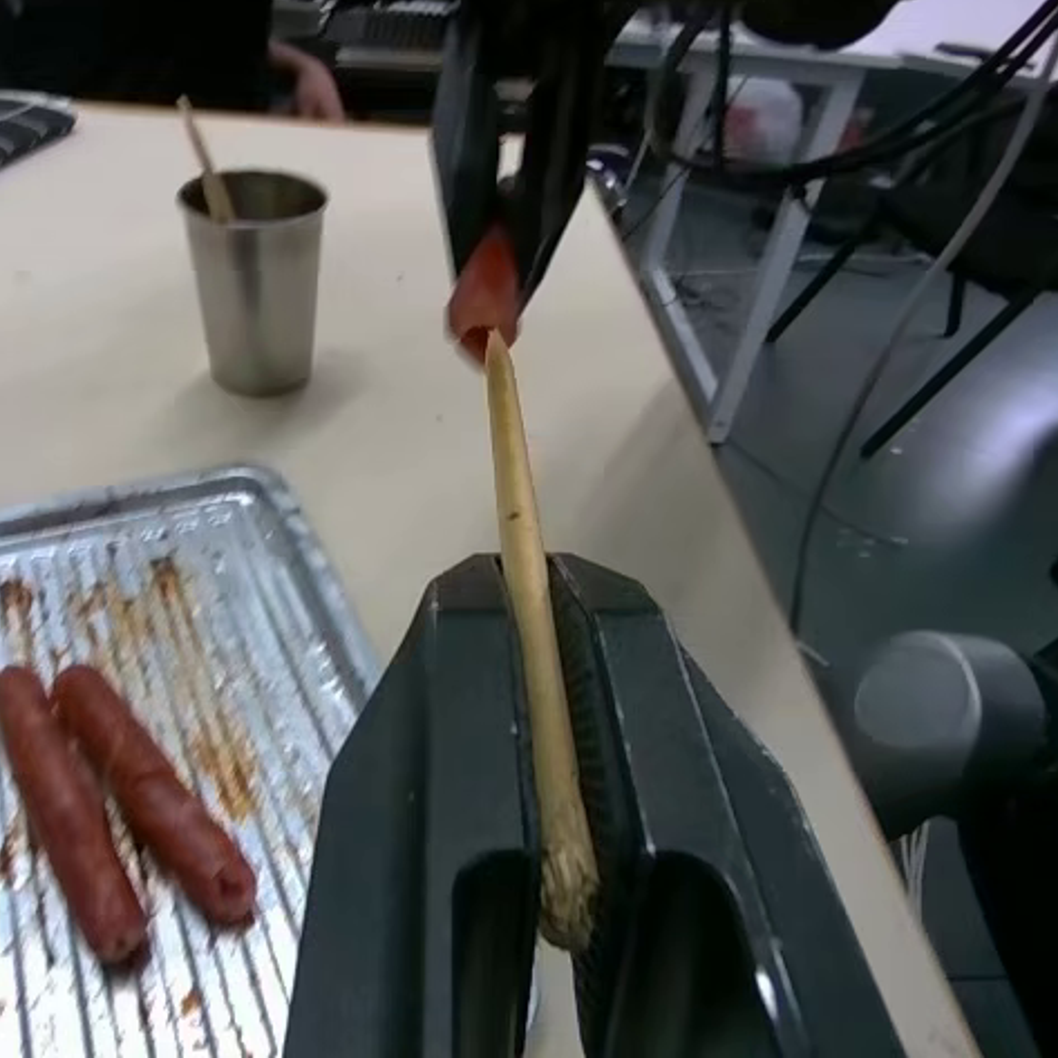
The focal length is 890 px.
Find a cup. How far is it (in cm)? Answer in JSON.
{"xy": [260, 258], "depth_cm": 36.3}
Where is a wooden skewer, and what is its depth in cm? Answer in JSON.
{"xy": [567, 851], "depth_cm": 6.4}
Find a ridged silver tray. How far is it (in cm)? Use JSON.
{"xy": [189, 587], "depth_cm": 30.1}
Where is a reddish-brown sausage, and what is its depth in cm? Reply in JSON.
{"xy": [61, 790], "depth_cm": 22.9}
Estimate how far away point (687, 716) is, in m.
0.07
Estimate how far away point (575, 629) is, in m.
0.08
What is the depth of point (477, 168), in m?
0.20
